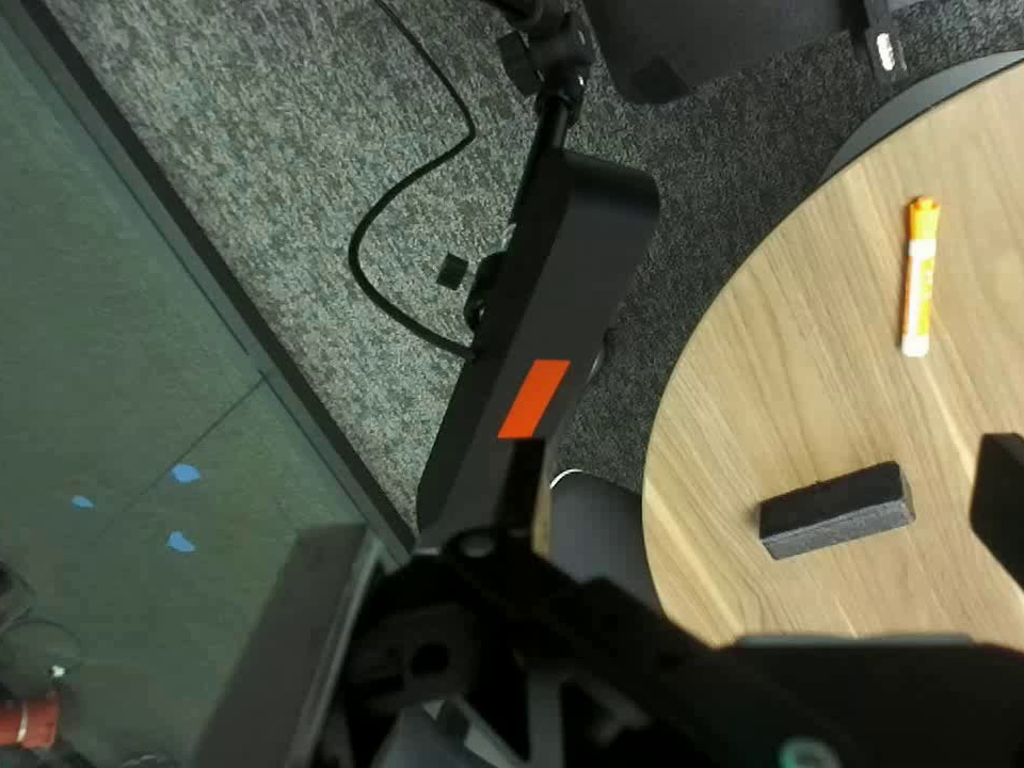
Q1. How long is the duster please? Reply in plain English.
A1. A ruler laid along the duster would read about 13.5 cm.

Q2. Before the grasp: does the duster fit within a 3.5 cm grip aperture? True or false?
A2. false

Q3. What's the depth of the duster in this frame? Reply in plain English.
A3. The duster is at a depth of 66.7 cm.

